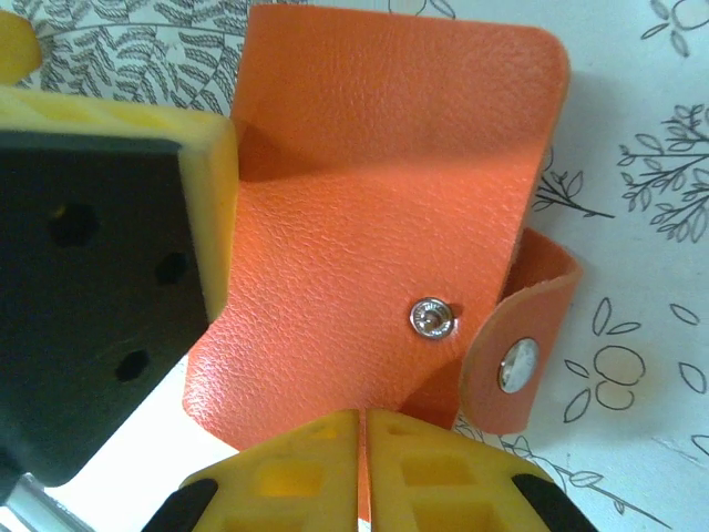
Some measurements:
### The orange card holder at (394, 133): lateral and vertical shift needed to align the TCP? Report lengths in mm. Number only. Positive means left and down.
(-6, -60)

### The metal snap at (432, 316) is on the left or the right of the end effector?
right

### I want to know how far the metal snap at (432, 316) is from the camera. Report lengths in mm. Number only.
81

